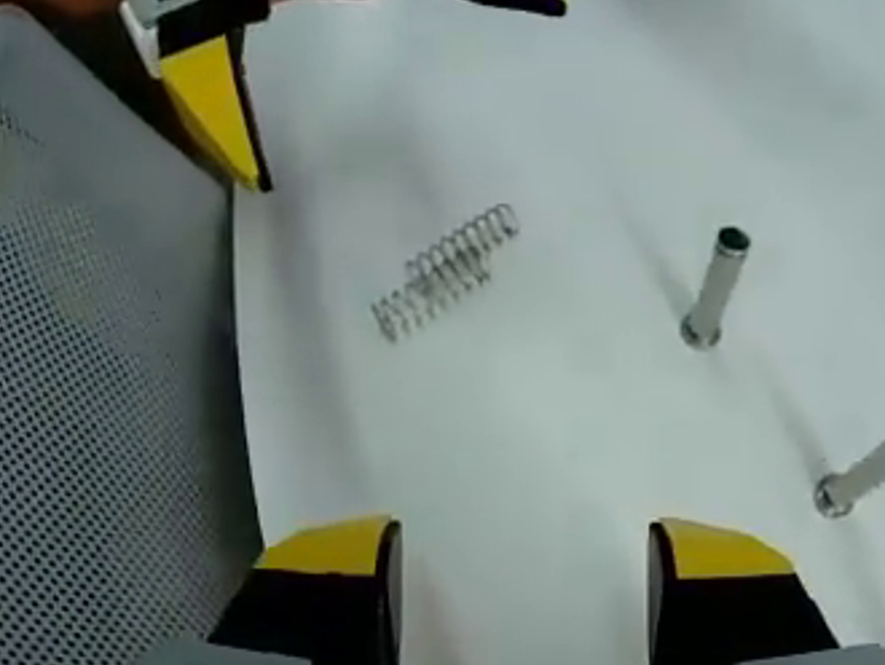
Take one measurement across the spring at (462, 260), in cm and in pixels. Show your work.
True size ~ 7.7 cm
Edges: (376, 318), (516, 225)
Apparent size = sqrt((516 - 376)**2 + (318 - 225)**2) = 168 px
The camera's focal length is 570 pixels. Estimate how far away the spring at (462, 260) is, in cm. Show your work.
Distance = focal length * true size / apparent size = 570 * 7.7 / 168 = 26.1 cm
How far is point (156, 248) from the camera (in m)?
0.244
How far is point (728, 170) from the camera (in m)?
0.276
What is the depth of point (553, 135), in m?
0.301
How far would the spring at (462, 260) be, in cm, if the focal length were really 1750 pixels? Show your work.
Distance = focal length * true size / apparent size = 1750 * 7.7 / 168 = 80.2 cm
